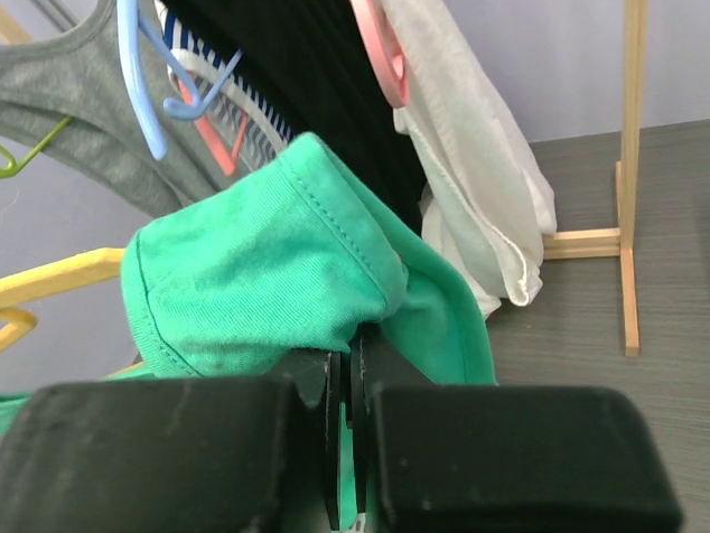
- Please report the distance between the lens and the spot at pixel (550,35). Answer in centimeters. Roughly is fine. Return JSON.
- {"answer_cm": 56}
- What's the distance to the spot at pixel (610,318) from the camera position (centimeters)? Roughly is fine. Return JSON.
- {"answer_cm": 49}
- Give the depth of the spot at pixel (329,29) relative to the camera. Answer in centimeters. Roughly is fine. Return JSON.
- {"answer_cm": 39}
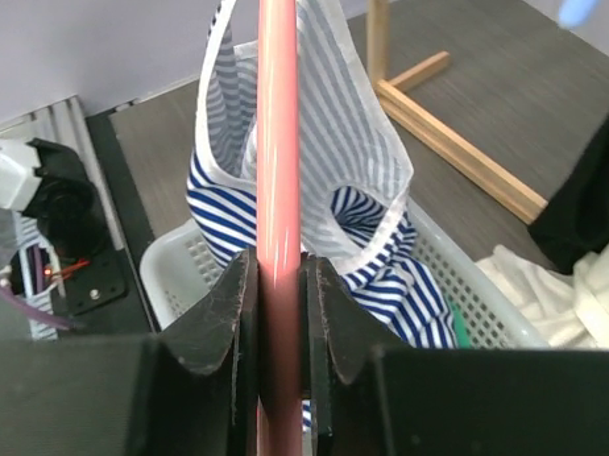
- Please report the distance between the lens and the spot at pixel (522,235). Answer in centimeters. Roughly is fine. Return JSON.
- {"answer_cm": 60}
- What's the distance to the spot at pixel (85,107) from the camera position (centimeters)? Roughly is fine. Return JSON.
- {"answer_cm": 86}
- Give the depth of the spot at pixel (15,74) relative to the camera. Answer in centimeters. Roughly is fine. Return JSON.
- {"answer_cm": 77}
